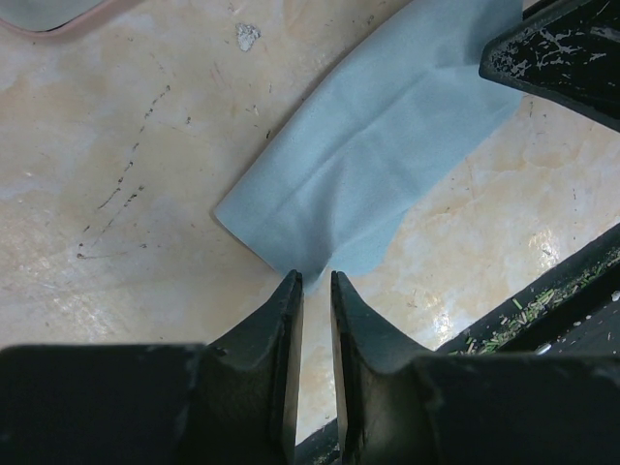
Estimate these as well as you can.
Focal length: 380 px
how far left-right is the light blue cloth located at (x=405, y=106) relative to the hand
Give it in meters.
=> right 0.035
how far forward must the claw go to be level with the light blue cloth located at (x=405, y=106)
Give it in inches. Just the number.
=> 2.2
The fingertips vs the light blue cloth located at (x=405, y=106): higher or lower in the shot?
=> lower
